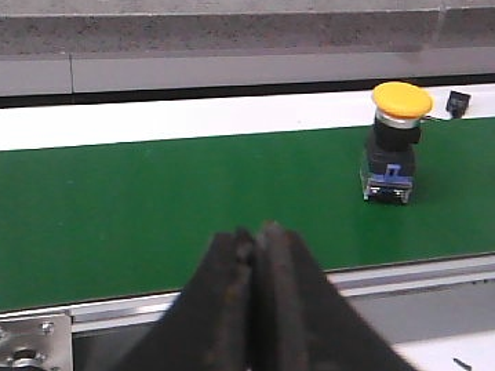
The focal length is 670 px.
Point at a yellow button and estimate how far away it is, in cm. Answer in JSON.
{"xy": [397, 99], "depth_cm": 43.2}
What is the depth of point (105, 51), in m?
0.639
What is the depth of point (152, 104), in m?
0.674
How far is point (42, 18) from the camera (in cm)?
60.5
